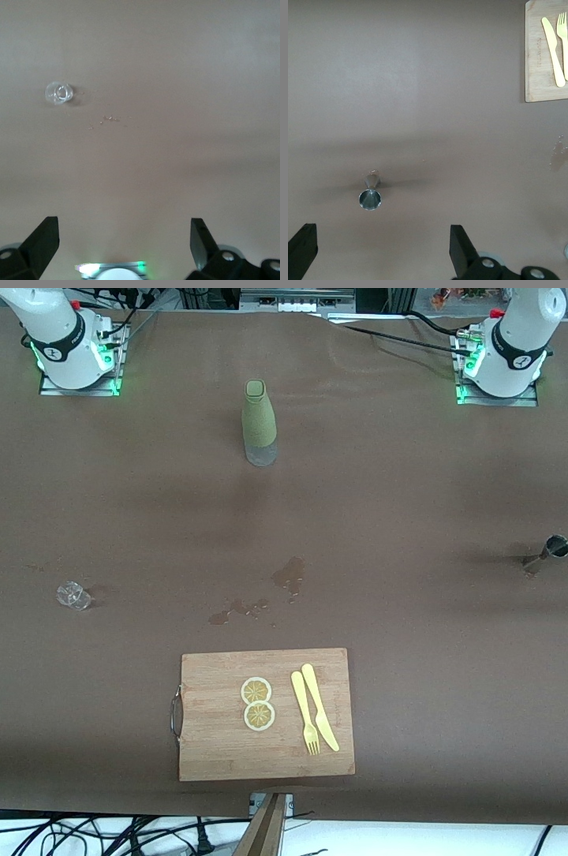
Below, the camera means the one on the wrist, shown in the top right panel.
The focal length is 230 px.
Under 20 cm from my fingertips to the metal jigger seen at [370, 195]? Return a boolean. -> false
